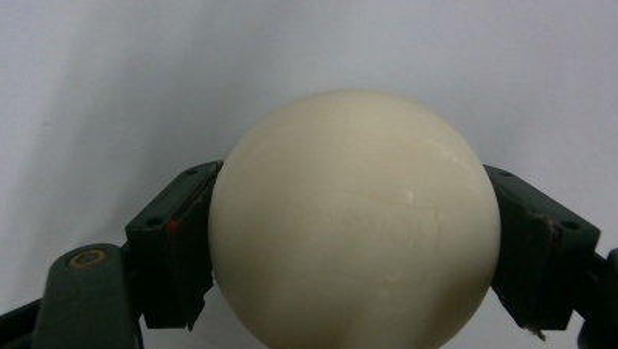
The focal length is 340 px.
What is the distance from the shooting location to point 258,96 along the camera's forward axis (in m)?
0.113

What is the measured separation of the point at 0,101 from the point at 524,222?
0.546ft

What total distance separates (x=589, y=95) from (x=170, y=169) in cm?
14.1

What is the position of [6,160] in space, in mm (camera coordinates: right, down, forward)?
(-108, -5, 120)

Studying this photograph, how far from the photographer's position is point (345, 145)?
0.230 feet

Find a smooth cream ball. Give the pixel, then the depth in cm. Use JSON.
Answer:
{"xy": [348, 180], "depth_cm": 7.0}

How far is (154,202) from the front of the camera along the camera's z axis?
0.257ft

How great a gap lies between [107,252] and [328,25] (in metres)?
0.089

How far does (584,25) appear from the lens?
0.341 feet

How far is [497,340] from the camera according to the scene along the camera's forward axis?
12.5 centimetres

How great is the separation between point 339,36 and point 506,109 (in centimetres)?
6.0

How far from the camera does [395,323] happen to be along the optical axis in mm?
75

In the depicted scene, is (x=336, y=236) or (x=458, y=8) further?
(x=458, y=8)

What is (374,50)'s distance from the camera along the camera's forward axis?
10.8 cm

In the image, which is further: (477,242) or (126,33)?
(126,33)

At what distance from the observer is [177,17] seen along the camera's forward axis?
4.42 inches

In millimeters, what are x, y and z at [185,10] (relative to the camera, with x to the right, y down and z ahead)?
(-41, -55, 112)
